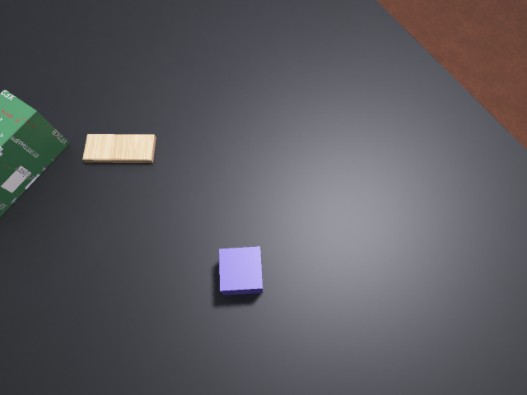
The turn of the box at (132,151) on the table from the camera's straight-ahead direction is 88 deg.
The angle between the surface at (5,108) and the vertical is 90 deg.
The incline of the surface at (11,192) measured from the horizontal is 90 deg.
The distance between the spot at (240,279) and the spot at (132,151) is 5.1 inches.
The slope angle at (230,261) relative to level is 0 deg.
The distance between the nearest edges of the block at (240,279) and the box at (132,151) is 3.5 inches.
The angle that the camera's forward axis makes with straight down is 20 deg.
